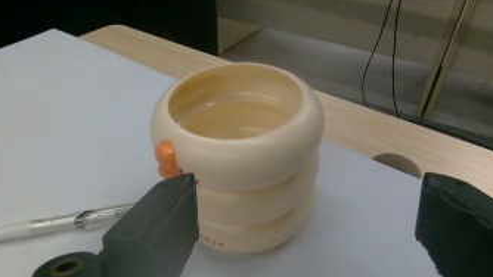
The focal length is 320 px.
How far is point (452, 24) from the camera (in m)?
1.152
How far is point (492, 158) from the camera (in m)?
0.321
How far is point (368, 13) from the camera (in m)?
1.291
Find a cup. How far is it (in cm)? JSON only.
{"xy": [238, 162], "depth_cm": 16.5}
